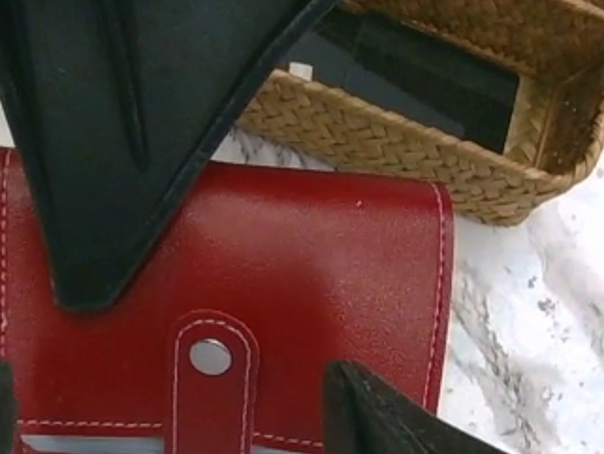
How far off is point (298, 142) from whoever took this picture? 33.6 centimeters
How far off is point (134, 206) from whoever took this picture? 15.1 centimeters
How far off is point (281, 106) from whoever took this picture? 31.4 centimeters
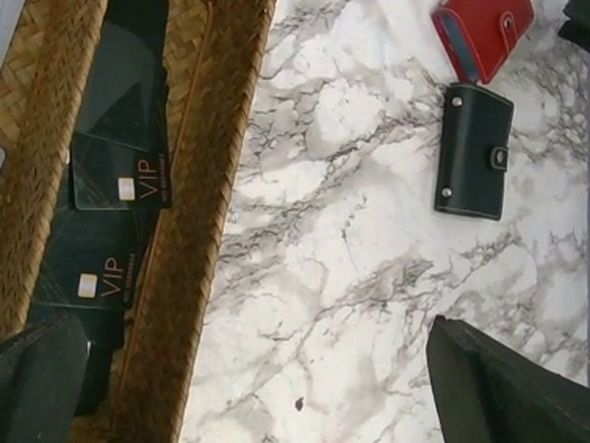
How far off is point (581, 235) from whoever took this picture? 69.5 centimeters
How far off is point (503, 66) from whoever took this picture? 56.8 centimeters
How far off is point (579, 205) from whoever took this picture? 68.8 centimeters
